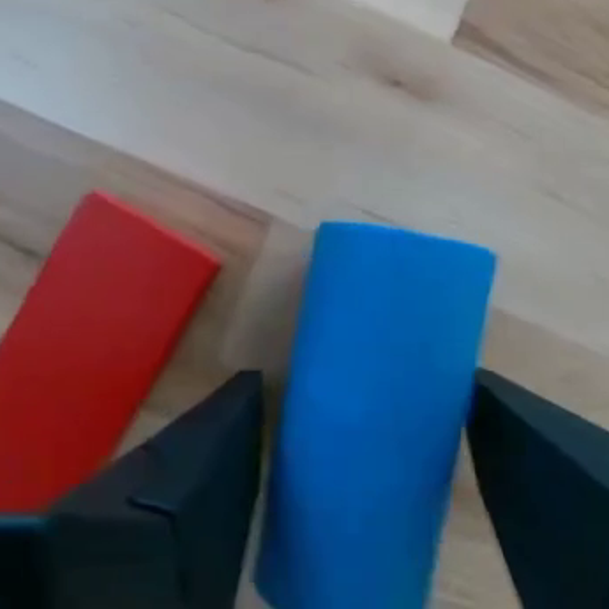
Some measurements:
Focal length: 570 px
The red block located at <115, 293> sits 9 centimeters from the camera.
The separation between the fingertips and the blue block located at <398, 285> measures 3 centimeters.
Relative to the gripper, the red block located at <115, 293> is on the left.
